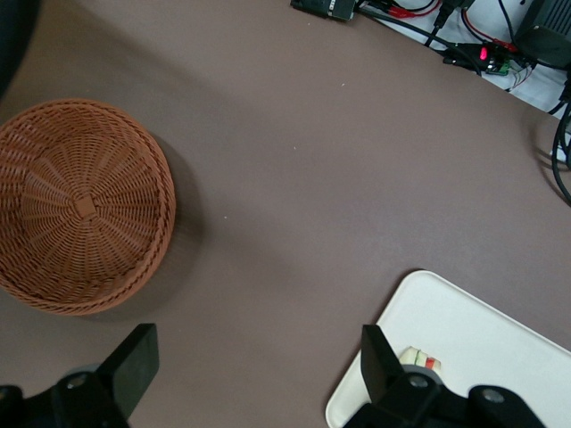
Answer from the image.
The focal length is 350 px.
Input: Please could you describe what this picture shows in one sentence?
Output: A round woven basket and a pale tray holding a small striped item sit on a brownish surface, with black gripper jaws at the bottom and electronics with cables at the top right.
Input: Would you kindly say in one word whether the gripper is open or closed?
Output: Open
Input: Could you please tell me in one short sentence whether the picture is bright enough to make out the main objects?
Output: Yes, the lighting is soft but bright enough to see the main objects clearly.
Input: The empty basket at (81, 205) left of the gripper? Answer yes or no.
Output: yes
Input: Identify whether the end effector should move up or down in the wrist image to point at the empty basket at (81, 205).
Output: up
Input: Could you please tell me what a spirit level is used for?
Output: Checking whether a surface is level
